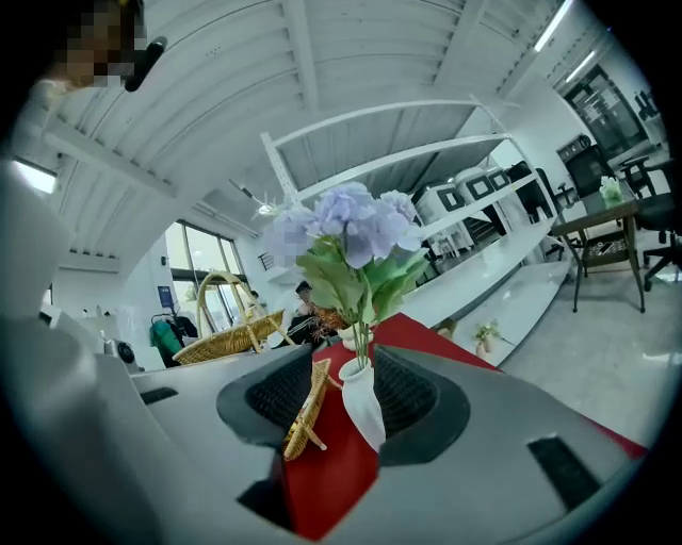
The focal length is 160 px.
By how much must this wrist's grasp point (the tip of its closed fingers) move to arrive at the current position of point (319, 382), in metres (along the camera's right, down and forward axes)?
(-0.037, 0.162, 0.161)

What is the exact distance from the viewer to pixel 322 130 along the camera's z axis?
2.592 ft

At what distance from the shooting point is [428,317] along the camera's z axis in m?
0.697

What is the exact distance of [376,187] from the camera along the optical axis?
98.9 cm

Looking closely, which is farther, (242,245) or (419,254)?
(242,245)

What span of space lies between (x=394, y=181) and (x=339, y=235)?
113.9 centimetres

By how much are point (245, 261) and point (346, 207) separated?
7267 millimetres

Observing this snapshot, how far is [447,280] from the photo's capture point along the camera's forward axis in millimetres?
1039

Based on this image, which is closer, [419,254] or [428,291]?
[419,254]

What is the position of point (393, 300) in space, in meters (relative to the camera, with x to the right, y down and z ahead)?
(0.045, 0.027, 0.136)

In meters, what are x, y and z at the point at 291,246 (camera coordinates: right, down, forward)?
(-0.032, -0.015, 0.099)

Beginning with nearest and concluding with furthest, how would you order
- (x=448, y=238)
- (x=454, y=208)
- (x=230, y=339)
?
(x=230, y=339)
(x=454, y=208)
(x=448, y=238)

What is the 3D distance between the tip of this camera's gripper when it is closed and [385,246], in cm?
7.9

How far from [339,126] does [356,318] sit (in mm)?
1149

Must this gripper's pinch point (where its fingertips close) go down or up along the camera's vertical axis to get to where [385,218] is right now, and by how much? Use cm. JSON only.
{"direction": "up", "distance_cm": 8.8}

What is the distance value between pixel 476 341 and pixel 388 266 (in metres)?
1.152

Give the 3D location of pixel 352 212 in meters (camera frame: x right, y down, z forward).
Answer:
(0.006, -0.036, 0.097)

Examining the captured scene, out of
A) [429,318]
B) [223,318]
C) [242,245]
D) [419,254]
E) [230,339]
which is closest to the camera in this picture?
[419,254]

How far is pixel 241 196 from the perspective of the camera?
416.9 centimetres

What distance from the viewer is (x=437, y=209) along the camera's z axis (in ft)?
2.603

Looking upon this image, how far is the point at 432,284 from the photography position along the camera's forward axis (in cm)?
111.0

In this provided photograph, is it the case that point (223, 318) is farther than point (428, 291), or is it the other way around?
point (223, 318)

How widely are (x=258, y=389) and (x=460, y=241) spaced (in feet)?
13.504

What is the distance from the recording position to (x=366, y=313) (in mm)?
128

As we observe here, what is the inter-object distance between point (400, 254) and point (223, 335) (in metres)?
0.235

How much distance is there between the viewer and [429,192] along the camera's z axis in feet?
2.647

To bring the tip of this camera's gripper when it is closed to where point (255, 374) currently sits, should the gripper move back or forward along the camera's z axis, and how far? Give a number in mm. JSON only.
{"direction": "back", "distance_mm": 49}
